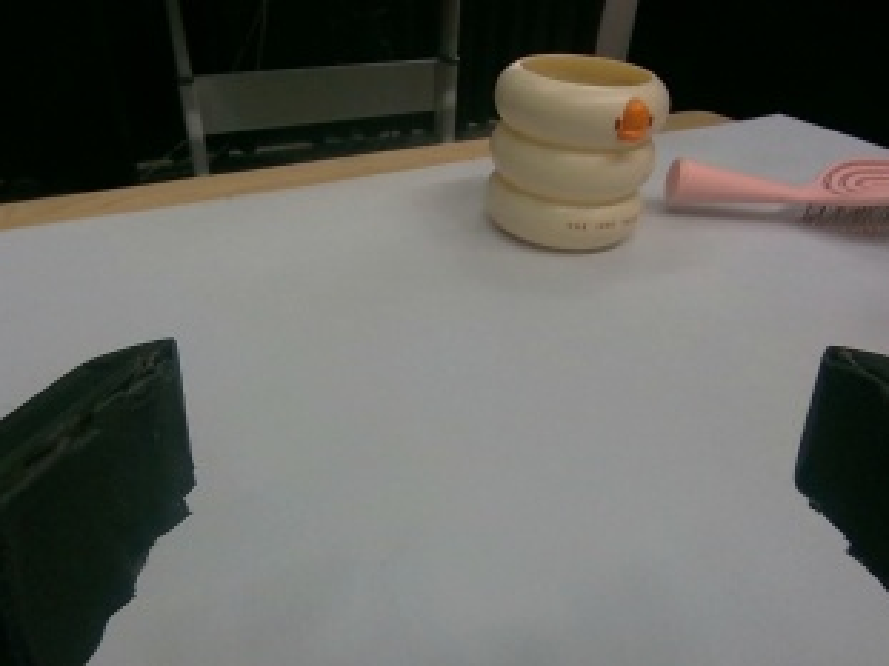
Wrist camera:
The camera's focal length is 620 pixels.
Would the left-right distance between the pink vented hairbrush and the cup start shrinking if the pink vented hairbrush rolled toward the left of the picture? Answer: Yes.
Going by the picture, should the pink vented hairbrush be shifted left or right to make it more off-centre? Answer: Right.
